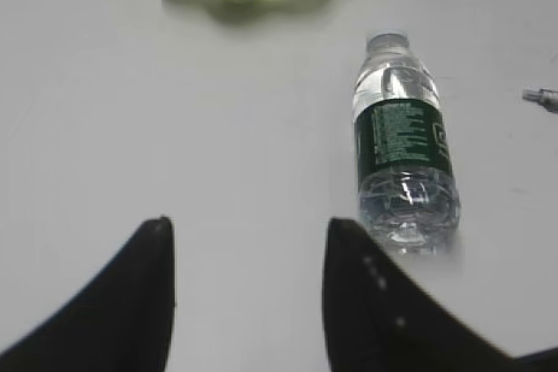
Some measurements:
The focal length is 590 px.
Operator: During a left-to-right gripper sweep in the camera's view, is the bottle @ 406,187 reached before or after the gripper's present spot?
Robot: after
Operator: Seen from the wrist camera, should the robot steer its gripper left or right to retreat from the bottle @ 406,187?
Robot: left
